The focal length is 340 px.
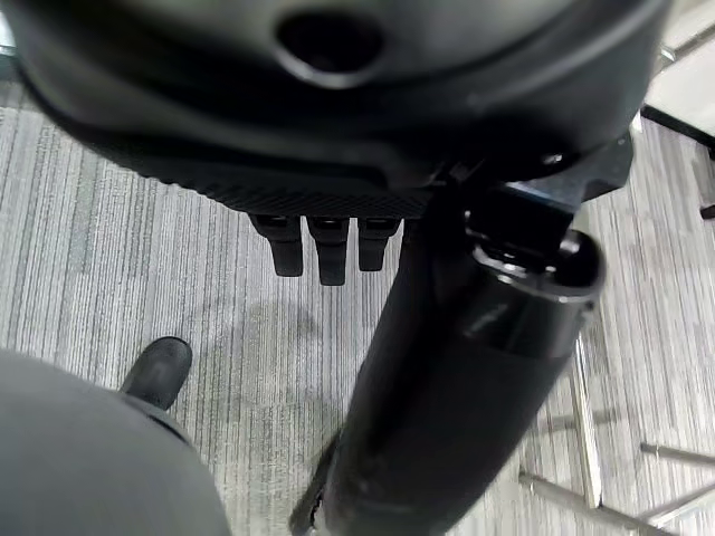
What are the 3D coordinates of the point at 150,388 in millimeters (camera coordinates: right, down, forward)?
(-316, 152, 487)

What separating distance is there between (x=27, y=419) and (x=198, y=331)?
445 mm

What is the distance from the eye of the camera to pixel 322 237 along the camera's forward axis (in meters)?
0.117

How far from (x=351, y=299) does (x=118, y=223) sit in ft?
1.375

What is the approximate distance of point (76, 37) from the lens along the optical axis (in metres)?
0.045

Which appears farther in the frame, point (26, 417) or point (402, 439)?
point (26, 417)

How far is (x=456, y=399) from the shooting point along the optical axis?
0.077 meters

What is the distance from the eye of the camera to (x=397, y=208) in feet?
0.250

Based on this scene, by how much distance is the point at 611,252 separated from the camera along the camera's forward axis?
1022mm

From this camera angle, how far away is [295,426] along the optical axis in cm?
60.8

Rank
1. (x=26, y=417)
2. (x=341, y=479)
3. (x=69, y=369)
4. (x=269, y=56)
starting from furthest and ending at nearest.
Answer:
1. (x=69, y=369)
2. (x=26, y=417)
3. (x=341, y=479)
4. (x=269, y=56)

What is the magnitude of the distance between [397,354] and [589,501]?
2.371 ft

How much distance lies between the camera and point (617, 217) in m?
1.069

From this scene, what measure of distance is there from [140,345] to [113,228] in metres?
0.200

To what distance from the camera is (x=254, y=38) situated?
0.048 m

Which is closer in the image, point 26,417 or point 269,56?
point 269,56

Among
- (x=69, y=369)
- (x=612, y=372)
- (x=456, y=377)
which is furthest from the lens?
(x=612, y=372)

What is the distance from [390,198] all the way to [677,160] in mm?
1700

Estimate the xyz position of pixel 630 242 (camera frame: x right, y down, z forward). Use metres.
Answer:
(0.795, -0.118, 1.064)

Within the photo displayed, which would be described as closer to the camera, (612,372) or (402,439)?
(402,439)

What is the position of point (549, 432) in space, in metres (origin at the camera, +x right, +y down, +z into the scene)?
(0.406, 0.352, 0.796)

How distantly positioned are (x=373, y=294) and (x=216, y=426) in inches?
14.37

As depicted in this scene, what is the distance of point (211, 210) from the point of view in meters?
0.631
